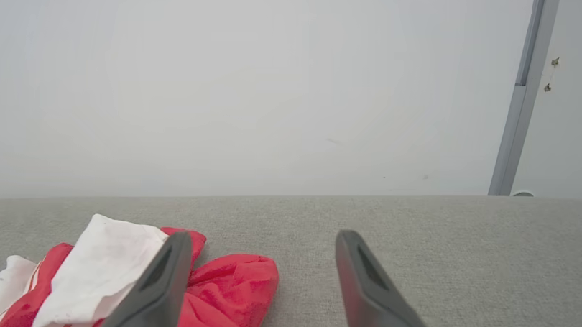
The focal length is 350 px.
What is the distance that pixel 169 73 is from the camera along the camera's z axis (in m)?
0.51

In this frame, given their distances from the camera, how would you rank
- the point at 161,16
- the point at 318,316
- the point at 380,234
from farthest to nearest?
1. the point at 161,16
2. the point at 380,234
3. the point at 318,316

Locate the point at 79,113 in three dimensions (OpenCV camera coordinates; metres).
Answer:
(-0.340, -0.080, 0.539)

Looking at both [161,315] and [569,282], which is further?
[569,282]

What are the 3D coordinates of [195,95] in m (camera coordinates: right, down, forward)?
(-0.144, -0.102, 0.523)

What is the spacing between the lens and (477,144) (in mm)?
540

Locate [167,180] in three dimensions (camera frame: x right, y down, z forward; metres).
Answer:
(-0.207, 0.029, 0.576)

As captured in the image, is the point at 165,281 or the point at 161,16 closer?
the point at 165,281

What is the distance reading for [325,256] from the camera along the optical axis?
305 mm

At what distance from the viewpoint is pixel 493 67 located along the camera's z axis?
50.1cm

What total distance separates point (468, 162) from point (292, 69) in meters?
0.29

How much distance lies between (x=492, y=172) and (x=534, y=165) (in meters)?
0.08

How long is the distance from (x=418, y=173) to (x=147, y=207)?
0.40 m

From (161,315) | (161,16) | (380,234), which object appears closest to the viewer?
(161,315)

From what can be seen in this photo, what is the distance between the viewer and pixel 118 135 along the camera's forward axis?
550 millimetres

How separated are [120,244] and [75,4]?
414 mm

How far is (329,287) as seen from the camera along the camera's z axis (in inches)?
10.57

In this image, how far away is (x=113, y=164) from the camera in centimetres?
56.9

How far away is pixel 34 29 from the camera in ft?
1.60

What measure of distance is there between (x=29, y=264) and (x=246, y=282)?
0.20 m

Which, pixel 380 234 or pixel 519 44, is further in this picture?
pixel 519 44

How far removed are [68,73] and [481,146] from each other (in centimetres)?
62.5

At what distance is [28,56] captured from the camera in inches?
19.87
